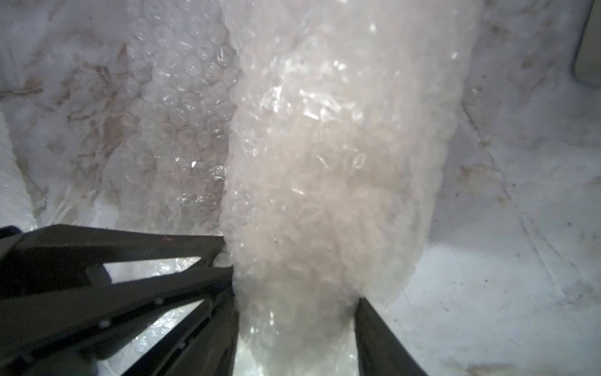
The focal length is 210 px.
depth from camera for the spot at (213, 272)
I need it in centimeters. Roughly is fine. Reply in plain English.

It's roughly 9 cm from the lens.

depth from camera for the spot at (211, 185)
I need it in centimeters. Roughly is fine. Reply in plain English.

It's roughly 15 cm from the lens.

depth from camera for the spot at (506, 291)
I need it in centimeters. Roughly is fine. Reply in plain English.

It's roughly 12 cm from the lens.

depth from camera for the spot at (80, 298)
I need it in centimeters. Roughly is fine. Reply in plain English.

It's roughly 7 cm from the lens.

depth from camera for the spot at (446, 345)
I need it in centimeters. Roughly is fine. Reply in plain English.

It's roughly 13 cm from the lens.

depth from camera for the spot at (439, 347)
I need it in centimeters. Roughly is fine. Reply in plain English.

It's roughly 14 cm from the lens.

